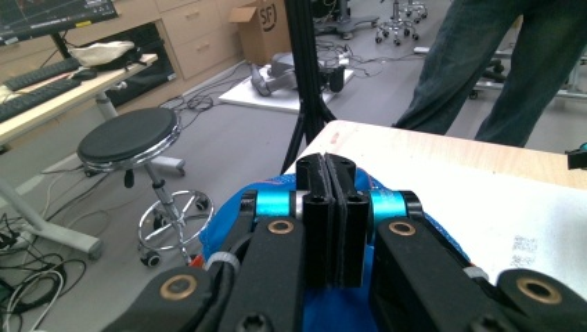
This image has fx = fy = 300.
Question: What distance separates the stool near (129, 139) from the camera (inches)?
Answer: 36.2 inches

